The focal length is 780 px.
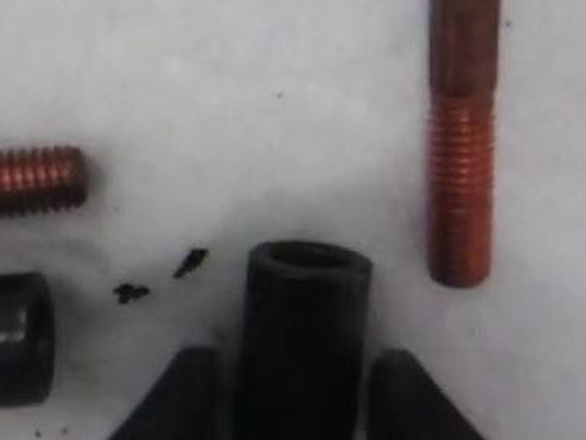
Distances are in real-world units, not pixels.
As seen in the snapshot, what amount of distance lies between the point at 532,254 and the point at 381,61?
39mm

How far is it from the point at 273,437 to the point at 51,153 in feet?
0.158

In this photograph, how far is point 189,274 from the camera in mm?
116

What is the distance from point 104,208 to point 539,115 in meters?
0.066

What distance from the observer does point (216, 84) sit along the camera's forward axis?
0.355 feet

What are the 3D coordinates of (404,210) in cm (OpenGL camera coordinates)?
(1.7, 0.1, -11.7)

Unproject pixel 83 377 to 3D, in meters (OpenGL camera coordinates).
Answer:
(-0.031, -0.023, -0.118)

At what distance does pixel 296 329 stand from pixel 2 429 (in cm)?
5.0

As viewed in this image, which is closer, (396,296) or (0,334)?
(0,334)

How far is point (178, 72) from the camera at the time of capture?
4.22 inches

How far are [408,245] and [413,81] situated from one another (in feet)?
0.082

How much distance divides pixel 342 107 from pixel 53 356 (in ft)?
0.174

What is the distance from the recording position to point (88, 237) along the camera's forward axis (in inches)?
4.41

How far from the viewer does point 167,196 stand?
112mm

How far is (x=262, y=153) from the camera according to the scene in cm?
11.2

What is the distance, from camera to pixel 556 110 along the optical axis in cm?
11.6

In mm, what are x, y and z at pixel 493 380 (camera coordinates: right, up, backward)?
(32, -26, -127)

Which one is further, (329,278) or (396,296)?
(396,296)

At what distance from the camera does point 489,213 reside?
11.2 cm

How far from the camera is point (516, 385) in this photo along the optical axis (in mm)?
127
